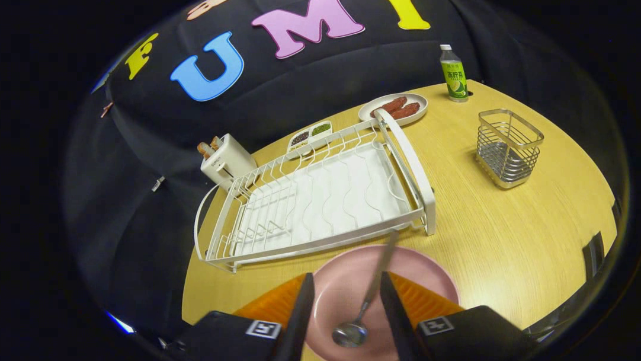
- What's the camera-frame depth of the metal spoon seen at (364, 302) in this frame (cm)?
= 18.5
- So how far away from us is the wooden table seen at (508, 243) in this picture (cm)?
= 13.6
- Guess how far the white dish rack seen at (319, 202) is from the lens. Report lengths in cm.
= 36.4
